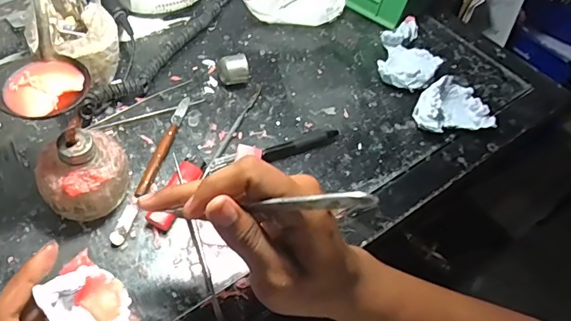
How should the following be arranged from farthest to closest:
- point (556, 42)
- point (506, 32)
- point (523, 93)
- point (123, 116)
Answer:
point (556, 42) → point (506, 32) → point (523, 93) → point (123, 116)

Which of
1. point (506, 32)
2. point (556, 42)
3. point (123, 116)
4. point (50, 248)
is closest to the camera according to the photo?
point (50, 248)

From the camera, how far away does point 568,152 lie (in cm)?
77.3

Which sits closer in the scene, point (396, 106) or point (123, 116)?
point (123, 116)

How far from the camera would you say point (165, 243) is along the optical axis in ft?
1.251

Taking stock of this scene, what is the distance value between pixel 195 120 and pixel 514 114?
0.356 m

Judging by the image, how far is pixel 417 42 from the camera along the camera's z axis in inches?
22.87

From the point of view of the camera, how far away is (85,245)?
0.367 metres

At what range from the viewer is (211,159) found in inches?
17.10

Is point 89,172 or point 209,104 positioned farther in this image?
point 209,104

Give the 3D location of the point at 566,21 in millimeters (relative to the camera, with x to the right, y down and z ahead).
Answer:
(418, -212, 763)

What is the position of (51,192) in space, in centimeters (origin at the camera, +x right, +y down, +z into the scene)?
(-18.9, 2.6, 34.6)

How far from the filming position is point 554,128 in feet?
2.453

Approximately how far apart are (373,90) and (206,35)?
206 millimetres

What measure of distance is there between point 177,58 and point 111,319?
32.1cm

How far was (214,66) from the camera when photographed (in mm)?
508

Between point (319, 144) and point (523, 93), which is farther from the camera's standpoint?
point (523, 93)

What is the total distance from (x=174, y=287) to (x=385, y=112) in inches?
11.37

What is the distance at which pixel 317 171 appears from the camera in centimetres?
45.2

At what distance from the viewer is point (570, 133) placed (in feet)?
2.495

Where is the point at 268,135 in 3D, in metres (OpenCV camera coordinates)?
(-0.019, -0.025, 0.468)

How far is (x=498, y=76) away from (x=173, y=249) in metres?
0.427

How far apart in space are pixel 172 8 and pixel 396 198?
336mm
